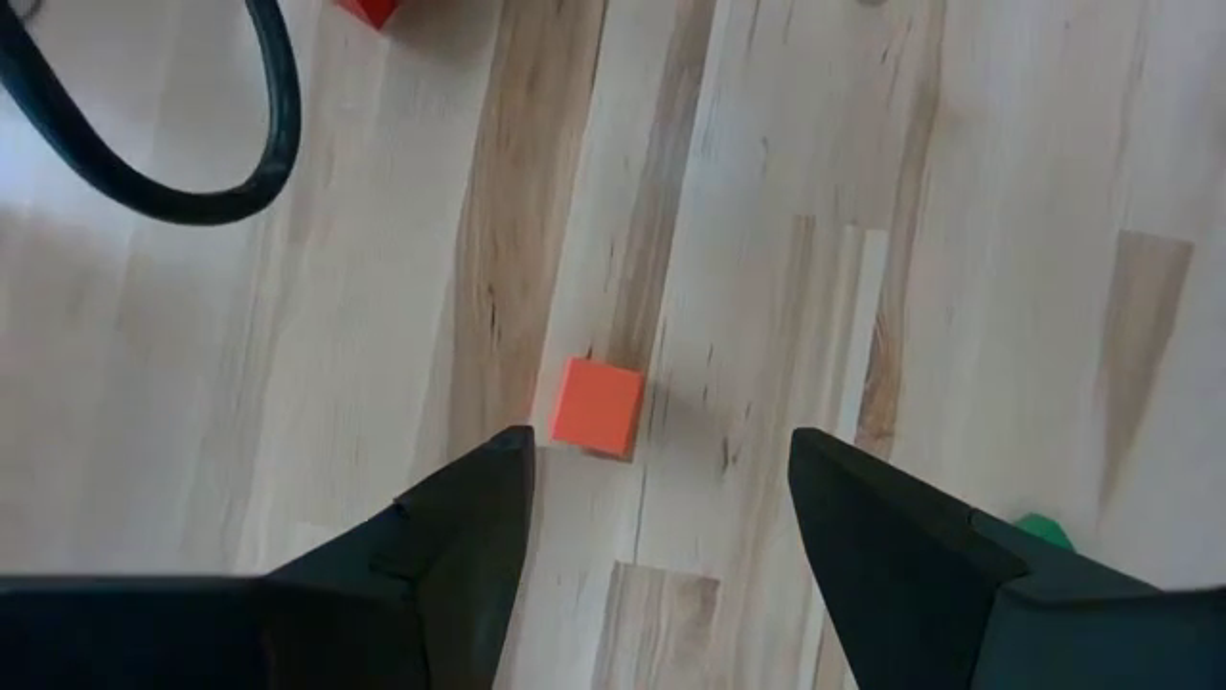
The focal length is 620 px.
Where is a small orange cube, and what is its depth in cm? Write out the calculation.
Position in the image: (596, 407)
Edges: (588, 451), (609, 366)
Size in the image = √((609 − 588)² + (451 − 366)²) = 88 px
Real size ≈ 3.2 cm
Distance from the camera = focal length × real size / size in the image = 620 × 3.2 / 88 = 22.5 cm
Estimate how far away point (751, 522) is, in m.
0.253
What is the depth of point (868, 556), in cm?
8.2
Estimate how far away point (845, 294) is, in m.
0.257
